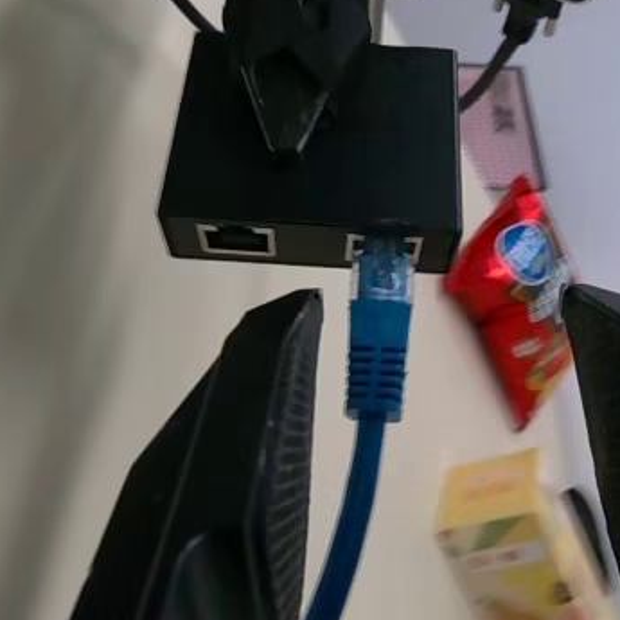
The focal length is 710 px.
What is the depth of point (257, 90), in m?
0.13
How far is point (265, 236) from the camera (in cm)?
13.1
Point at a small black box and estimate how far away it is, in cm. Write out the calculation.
Position in the image: (378, 169)
Edges: (173, 144), (458, 160)
Span in pixels = √((458 - 173)² + (160 - 144)²) = 285 px
Physical span ≈ 5.4 cm
Distance = focal length × physical span / span in pixels = 710 × 5.4 / 285 = 13.5 cm
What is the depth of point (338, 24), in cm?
13.4
